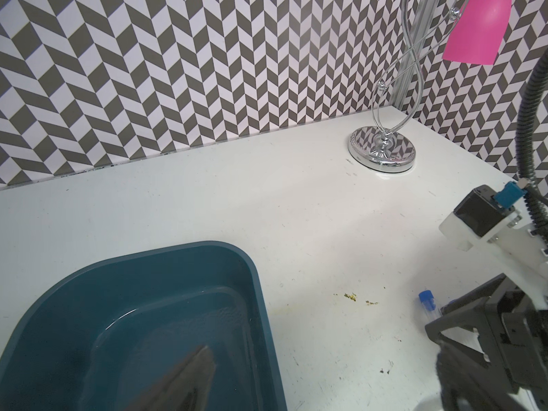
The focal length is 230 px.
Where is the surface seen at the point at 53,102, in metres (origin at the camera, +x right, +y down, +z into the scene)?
(-0.305, -0.134, 0.394)

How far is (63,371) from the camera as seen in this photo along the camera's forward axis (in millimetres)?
205

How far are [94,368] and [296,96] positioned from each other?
1.745ft

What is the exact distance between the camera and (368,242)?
1.023ft

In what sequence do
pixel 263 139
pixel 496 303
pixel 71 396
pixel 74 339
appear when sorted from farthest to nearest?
1. pixel 263 139
2. pixel 74 339
3. pixel 71 396
4. pixel 496 303

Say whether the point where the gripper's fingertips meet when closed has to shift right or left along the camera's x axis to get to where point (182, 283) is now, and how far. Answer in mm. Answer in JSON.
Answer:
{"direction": "left", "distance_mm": 115}

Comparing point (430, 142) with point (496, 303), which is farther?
point (430, 142)

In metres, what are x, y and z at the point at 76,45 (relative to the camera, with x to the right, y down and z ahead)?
(-0.259, -0.200, 0.373)

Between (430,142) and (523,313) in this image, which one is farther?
(430,142)

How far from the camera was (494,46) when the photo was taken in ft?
1.056

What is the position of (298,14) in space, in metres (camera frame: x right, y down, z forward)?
(0.053, -0.340, 0.456)

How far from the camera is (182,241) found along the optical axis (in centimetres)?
32.6

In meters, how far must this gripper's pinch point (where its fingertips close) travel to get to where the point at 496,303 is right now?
0.162

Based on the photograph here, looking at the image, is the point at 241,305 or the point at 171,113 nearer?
the point at 241,305

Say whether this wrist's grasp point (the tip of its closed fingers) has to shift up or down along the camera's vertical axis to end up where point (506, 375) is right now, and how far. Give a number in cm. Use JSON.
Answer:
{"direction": "down", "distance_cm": 6.3}

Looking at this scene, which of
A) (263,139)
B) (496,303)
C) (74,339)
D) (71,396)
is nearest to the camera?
(496,303)

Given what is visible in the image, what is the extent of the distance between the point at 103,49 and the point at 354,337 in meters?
0.492

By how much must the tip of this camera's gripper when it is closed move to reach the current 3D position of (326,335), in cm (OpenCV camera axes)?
(4.1, 7.5, 14.1)

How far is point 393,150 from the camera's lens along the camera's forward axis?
0.439 metres

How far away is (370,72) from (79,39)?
574mm

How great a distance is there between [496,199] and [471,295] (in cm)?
10.1

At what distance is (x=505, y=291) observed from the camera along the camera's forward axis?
0.506 ft

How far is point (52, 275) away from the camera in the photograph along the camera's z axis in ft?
0.995

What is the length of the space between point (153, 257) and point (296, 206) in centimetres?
19.8

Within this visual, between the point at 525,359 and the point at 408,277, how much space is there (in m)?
0.152

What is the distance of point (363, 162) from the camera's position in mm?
439

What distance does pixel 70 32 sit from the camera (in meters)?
0.365
